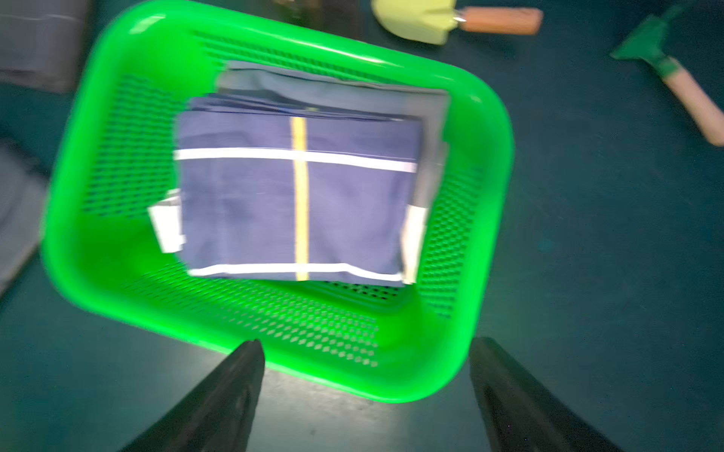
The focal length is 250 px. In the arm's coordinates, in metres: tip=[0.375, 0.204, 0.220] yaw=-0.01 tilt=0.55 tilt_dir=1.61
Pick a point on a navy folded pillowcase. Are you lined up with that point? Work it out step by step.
Navy folded pillowcase: pixel (298, 196)
Going straight down, the gripper lands at: (366, 280)
Offset right in the picture ~ -0.063 m
Offset up in the picture ~ 0.081 m
Picture right, in the arm's axes = (cos(yaw), sin(yaw)) = (cos(-0.01), sin(-0.01)) = (1.000, -0.010)
Picture up, in the arm's axes = (-sin(yaw), cos(yaw)) = (0.010, 1.000)
Move = offset right * picture right + offset up * picture up = -0.063 * (1.000, -0.010) + 0.081 * (0.010, 1.000) = (-0.062, 0.082) m
Goal = tip + move = (0.375, 0.204) + (-0.062, 0.082) = (0.313, 0.286) m
Length of the move = sqrt((-0.062)**2 + 0.082**2) = 0.103 m
Lined up (within 0.02 m)? 0.103 >= 0.02, so no
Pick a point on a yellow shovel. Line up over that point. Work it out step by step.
Yellow shovel: pixel (415, 17)
Going straight down, the gripper lands at: (366, 280)
Offset right in the picture ~ 0.060 m
Offset up in the picture ~ 0.305 m
Picture right, in the arm's axes = (cos(yaw), sin(yaw)) = (cos(-0.01), sin(-0.01)) = (1.000, -0.010)
Picture up, in the arm's axes = (-sin(yaw), cos(yaw)) = (0.010, 1.000)
Move = offset right * picture right + offset up * picture up = 0.060 * (1.000, -0.010) + 0.305 * (0.010, 1.000) = (0.063, 0.304) m
Goal = tip + move = (0.375, 0.204) + (0.063, 0.304) = (0.438, 0.508) m
Length of the move = sqrt(0.063**2 + 0.304**2) = 0.310 m
Lined up to begin with (within 0.02 m)? 0.310 >= 0.02, so no
